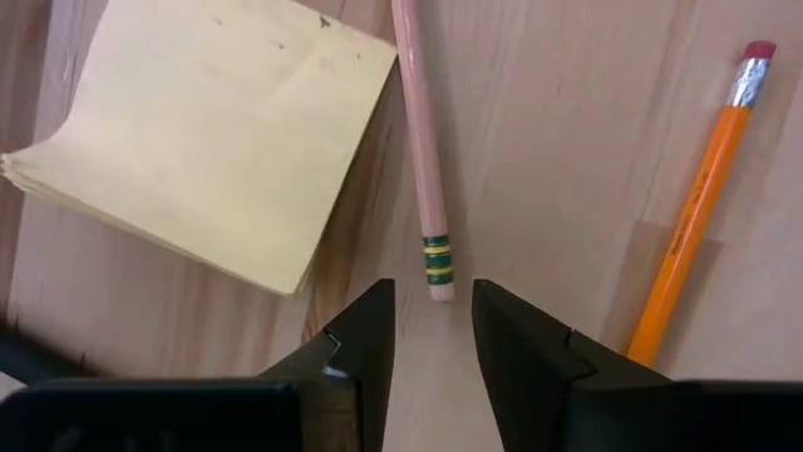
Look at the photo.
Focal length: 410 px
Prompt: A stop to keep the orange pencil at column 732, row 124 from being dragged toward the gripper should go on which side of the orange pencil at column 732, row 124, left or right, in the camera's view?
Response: Left.

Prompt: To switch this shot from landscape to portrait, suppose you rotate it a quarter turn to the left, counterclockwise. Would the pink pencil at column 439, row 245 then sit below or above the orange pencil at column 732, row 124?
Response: Below.

